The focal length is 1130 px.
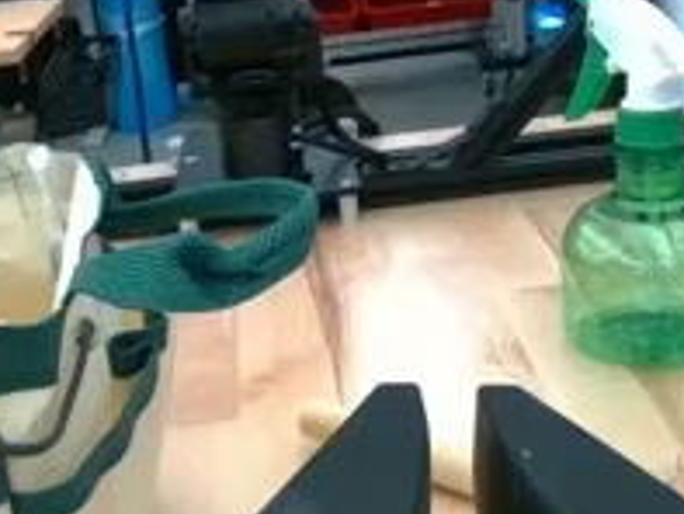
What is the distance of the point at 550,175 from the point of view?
77.0 cm

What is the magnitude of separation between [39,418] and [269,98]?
47.9cm

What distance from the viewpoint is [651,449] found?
0.451 metres

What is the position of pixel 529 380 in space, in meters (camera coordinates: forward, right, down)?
(0.514, 0.086, 0.056)

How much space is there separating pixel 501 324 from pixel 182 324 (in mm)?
173

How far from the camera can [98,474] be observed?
0.998 feet

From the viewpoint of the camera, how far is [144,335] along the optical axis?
1.126 feet

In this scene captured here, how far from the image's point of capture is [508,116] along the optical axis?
29.52 inches

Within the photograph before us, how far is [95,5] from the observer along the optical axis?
13.763 feet

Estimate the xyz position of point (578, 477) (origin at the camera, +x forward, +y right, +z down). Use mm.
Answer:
(82, 17, 16)

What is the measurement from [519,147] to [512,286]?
7.82 inches

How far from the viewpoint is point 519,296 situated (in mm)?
604

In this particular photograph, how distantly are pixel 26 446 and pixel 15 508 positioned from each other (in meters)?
0.017

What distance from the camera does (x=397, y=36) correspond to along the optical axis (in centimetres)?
453.6

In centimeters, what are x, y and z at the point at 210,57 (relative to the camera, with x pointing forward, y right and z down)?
(71.5, -8.4, -12.7)

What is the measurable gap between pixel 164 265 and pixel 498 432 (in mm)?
193

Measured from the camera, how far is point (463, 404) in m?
0.500
